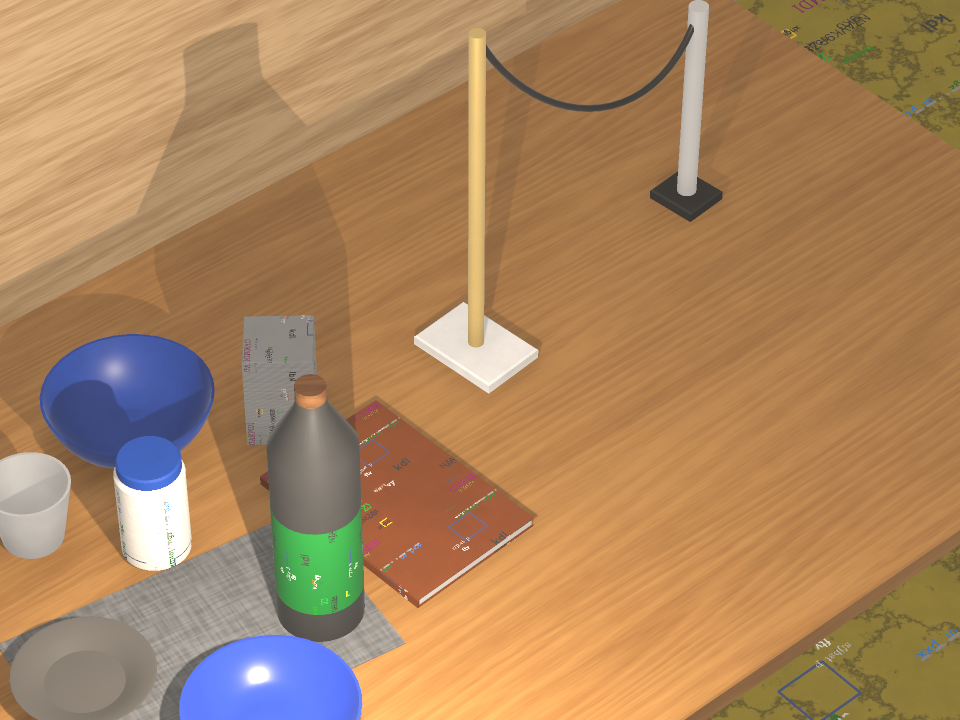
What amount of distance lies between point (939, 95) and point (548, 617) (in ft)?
6.485

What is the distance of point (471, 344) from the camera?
328.5cm

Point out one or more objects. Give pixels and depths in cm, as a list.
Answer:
- jar (152, 503): 299.1 cm
- cup (33, 504): 311.3 cm

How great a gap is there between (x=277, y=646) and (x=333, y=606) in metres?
0.068

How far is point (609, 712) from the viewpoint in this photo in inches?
115.62

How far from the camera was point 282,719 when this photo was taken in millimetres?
2922

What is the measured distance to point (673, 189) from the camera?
347.8 cm

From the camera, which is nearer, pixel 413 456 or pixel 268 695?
pixel 268 695

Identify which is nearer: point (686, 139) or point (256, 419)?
point (256, 419)

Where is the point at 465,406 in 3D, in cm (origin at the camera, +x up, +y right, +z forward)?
(-5.0, -1.5, 324.1)

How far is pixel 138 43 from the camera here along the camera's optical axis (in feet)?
11.105

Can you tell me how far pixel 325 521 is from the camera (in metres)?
2.881

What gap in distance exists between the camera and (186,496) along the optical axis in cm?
302.9

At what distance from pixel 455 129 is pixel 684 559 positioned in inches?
28.59

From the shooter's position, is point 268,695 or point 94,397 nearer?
point 268,695

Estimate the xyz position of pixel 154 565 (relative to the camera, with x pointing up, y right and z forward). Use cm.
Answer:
(-20.7, -32.8, 305.3)

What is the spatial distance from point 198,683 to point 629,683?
0.420 meters

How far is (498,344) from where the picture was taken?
3.289m
